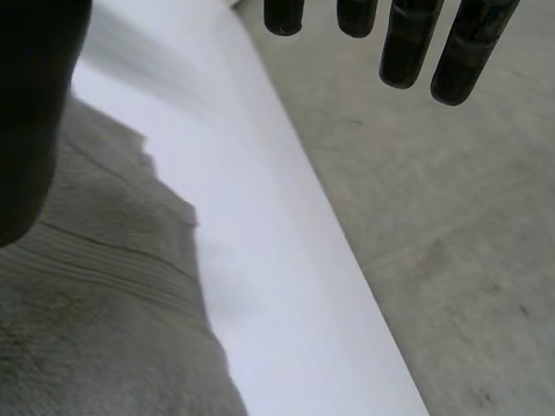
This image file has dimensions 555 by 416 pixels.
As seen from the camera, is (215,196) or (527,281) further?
(527,281)

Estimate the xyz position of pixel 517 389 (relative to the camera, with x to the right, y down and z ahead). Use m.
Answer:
(0.292, 0.221, 0.565)

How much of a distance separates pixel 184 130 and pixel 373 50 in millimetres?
406

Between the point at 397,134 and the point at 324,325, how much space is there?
1.110 ft

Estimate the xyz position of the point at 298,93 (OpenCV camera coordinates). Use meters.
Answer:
(0.037, -0.198, 0.787)

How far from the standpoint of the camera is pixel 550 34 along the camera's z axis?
60.1 centimetres

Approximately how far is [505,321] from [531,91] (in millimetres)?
301

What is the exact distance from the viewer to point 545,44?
0.603 meters

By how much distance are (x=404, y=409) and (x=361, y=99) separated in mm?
448

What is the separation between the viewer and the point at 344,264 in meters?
0.635

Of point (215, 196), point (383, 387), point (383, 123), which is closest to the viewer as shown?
point (215, 196)

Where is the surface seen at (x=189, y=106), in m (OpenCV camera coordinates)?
(-0.096, -0.111, 0.496)

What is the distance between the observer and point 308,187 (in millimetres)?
680

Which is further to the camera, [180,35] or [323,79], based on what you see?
[323,79]

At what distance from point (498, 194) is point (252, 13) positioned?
1.821 ft

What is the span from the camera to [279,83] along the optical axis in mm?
811

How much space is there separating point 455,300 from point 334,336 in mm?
215

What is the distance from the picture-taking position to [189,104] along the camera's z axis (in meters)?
0.498

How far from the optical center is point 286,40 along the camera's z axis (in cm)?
81.6

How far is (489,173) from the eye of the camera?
616 millimetres

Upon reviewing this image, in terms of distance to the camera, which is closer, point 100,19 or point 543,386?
point 100,19

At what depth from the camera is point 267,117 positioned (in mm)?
694

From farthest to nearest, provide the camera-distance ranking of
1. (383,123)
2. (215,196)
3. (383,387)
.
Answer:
(383,123), (383,387), (215,196)
